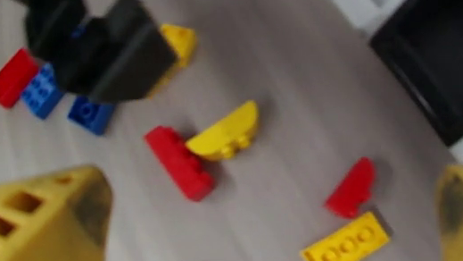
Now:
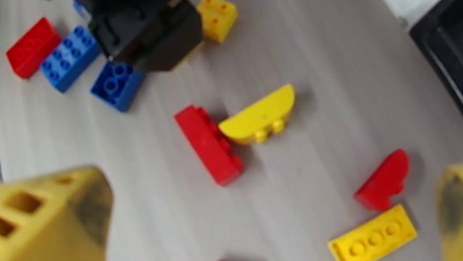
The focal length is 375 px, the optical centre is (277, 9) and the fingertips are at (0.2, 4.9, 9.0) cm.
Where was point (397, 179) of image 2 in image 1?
[365, 187]
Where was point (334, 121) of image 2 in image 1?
[298, 134]
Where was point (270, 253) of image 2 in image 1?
out of view
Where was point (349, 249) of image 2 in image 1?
[321, 257]
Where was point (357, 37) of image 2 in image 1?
[317, 52]
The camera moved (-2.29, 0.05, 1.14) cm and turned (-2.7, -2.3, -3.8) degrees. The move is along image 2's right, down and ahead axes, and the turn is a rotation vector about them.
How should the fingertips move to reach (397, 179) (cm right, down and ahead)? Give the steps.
Match in image 1: (365, 187)
Lens distortion: too large to triangulate
Depth by eye ≈ 24.5 cm
Right of the camera ≈ 9.0 cm
Down from the camera ≈ 12.6 cm
Offset = (right, down, depth) − fingertips = (9.0, 12.6, 24.5) − (0.2, 4.9, 9.0) = (8.8, 7.7, 15.5) cm
Between the fingers? no
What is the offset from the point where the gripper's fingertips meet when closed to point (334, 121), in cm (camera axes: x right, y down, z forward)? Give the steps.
Match in image 1: (298, 134)
Lens distortion: small
Corrected for the turn = (298, 134) rotated by (2.7, 2.3, 3.8) degrees = (305, 117)
Parallax in x = 305 − 334 = -29 px
Pixels from centre = 305 − 277 = 28 px
Depth = (focal length × move right − pixels from centre × move ahead) / parallax = (375 × (-2.29) − 28 × 1.14) / (-29) = (-858.75 − 31.92) / (-29) = -890.67 / (-29) = 30.7 cm
Right of the camera ≈ 4.9 cm
Down from the camera ≈ 9.5 cm
Offset = (right, down, depth) − fingertips = (4.9, 9.5, 30.7) − (0.2, 4.9, 9.0) = (4.7, 4.6, 21.7) cm
Between the fingers? no
